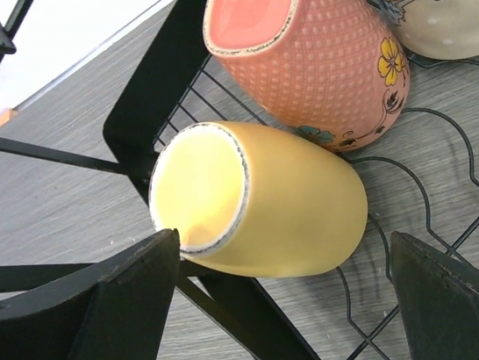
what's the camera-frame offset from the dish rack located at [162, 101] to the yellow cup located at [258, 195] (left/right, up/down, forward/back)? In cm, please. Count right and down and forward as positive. [9.3, 7.8, -16.5]
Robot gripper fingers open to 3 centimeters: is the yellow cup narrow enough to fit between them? No.
